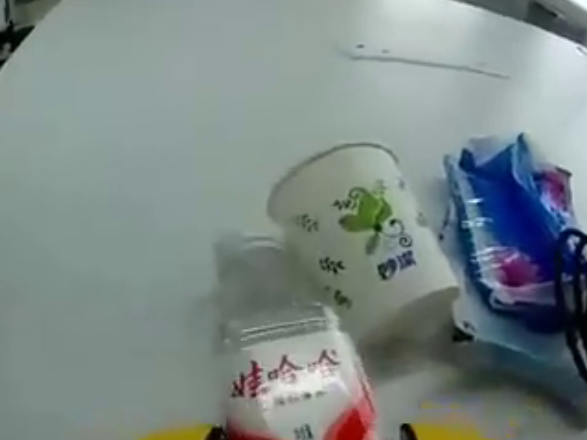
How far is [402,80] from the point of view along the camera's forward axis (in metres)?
0.422

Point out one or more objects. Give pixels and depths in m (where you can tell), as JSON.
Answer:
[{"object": "white table", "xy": [80, 188], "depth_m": 0.237}, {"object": "clear plastic bottle", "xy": [293, 437]}, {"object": "paper cup", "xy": [356, 240], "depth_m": 0.158}, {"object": "blue plastic packet", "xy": [508, 234], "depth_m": 0.216}]

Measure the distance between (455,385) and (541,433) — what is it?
0.196ft

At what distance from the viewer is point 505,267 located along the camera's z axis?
0.200m

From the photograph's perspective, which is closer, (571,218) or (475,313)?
(475,313)

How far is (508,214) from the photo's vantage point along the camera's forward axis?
22.7 cm

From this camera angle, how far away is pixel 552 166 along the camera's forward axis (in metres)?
0.272

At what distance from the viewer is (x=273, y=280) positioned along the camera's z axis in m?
0.203

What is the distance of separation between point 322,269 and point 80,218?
159mm

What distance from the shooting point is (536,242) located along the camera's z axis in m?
0.205

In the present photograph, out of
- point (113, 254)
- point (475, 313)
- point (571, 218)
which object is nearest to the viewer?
point (475, 313)

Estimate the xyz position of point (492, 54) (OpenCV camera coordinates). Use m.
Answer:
(0.365, -0.321, 0.615)

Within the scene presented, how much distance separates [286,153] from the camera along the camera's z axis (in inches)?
11.20

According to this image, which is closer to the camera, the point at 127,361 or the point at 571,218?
the point at 127,361

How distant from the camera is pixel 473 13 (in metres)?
0.935

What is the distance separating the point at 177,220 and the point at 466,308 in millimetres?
170

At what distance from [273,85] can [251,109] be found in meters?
0.055

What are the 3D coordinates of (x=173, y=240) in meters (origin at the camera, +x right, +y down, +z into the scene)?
(-0.069, 0.011, 0.215)
